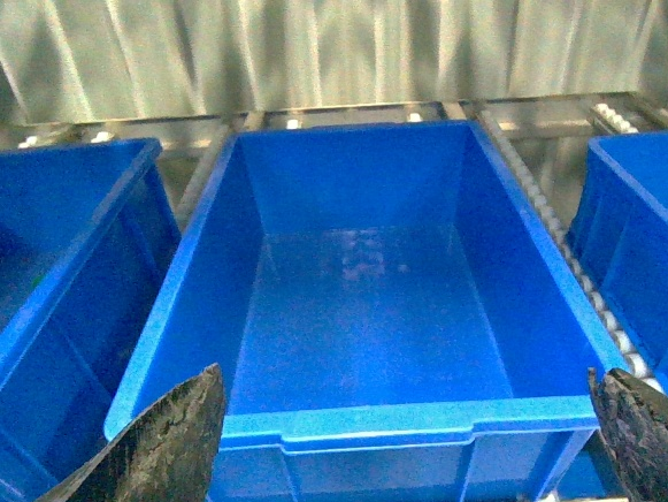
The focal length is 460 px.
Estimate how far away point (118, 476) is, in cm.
6.9
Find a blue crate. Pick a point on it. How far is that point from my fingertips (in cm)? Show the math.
Where the fingertips would meet: pixel (404, 385), depth ≈ 10.0 cm
Blue crate: pixel (402, 331), depth ≈ 59.0 cm
Ahead = object depth − fingertip depth = 59.0 − 10.0 = 49.0 cm
Right of the fingertips ≈ 3.7 cm
Down from the fingertips ≈ 4.0 cm
Total distance = √(ahead² + right² + down²) = √(49.0² + 3.7² + 4.0²) = 49.3 cm
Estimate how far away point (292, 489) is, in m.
0.354
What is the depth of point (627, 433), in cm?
8.8
